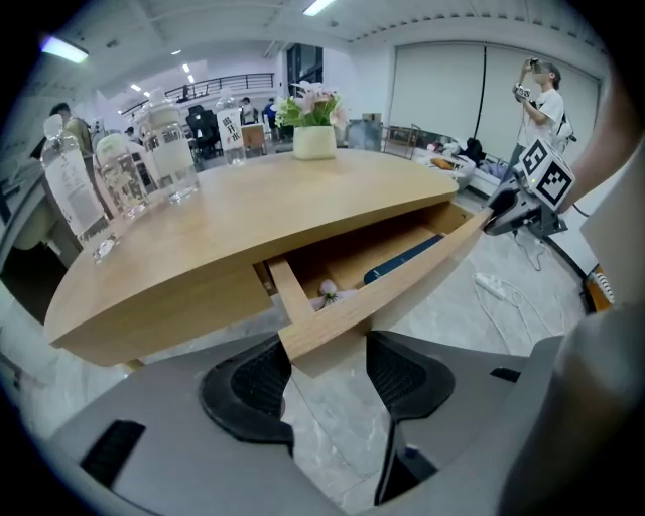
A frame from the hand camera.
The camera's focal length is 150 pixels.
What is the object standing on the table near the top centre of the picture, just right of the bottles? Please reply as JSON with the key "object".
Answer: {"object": "potted flowers"}
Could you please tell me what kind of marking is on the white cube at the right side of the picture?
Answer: Black and white square marker patterns
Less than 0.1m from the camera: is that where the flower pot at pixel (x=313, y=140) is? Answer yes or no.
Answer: No
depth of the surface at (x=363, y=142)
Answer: Around 2.57m
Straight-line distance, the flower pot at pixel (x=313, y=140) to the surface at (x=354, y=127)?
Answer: Around 3.29m
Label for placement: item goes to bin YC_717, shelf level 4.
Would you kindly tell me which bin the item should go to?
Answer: YC_717
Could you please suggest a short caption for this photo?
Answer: Open drawer in a wooden table
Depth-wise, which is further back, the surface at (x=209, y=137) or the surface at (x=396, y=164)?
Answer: The surface at (x=209, y=137)
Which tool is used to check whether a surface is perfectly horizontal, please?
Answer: A spirit level
